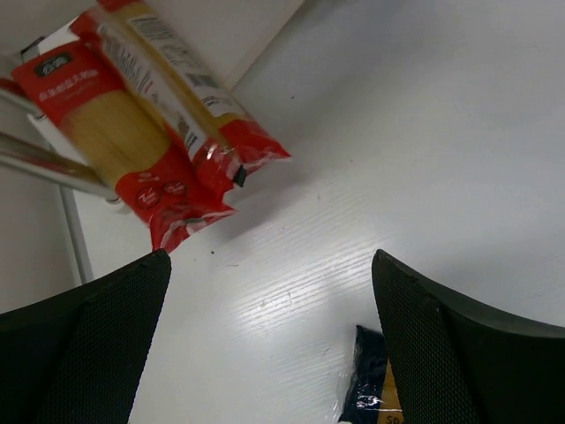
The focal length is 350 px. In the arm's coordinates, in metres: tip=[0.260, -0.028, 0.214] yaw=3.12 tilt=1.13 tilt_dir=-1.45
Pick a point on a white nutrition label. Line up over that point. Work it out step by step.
White nutrition label: pixel (150, 26)
Where the gripper would land: (334, 278)
Offset right in the picture ≈ -0.157 m
Offset up in the picture ≈ 0.236 m
Picture right, in the arm's axes = (cos(yaw), sin(yaw)) = (cos(3.12), sin(3.12)) = (-1.000, 0.022)
Picture up, in the arm's axes = (-sin(yaw), cos(yaw)) = (-0.022, -1.000)
Move = offset right · picture right + offset up · picture up = -0.157 · (-1.000, 0.022) + 0.236 · (-0.022, -1.000) = (0.152, -0.239) m
Target = tip + move = (0.260, -0.028) + (0.152, -0.239) = (0.412, -0.267) m
Length of the move = √(0.152² + (-0.239)²) = 0.283 m
Lined up to begin with (within 0.02 m)? 0.283 ≥ 0.02, so no
